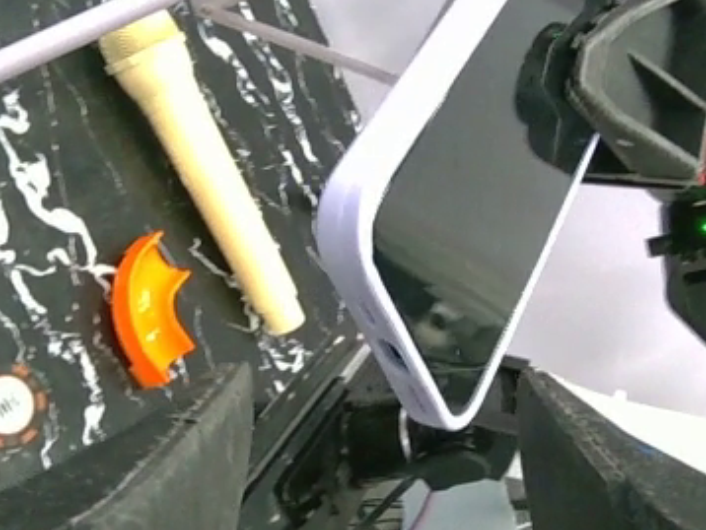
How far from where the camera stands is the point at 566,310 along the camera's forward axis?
0.81m

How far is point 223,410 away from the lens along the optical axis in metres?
0.12

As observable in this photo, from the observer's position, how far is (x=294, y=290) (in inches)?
21.21

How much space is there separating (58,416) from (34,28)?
215 millimetres

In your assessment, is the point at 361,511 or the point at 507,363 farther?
the point at 361,511

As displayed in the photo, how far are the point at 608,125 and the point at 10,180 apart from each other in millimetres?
303

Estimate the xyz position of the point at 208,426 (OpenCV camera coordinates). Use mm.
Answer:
(-21, 24, 114)

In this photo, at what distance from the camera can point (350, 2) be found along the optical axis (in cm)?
74.6

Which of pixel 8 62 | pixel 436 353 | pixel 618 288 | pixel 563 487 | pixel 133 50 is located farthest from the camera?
pixel 618 288

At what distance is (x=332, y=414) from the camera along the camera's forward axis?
0.58m

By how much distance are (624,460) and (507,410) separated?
42.9 centimetres

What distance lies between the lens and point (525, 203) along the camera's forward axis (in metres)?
0.19

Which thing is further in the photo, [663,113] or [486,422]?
[486,422]

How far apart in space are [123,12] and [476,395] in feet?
0.91

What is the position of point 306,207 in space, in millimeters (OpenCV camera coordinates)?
(-37, -46, 636)

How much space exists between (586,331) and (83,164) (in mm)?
558

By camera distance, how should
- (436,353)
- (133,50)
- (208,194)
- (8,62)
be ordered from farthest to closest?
(208,194) > (133,50) > (8,62) > (436,353)

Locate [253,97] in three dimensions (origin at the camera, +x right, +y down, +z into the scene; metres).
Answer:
(-0.076, -0.129, 0.608)

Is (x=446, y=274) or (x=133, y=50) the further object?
(x=133, y=50)

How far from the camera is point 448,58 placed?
0.16 m

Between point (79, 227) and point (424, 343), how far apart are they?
1.045ft

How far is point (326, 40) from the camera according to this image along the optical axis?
742mm

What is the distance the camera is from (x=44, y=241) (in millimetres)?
408
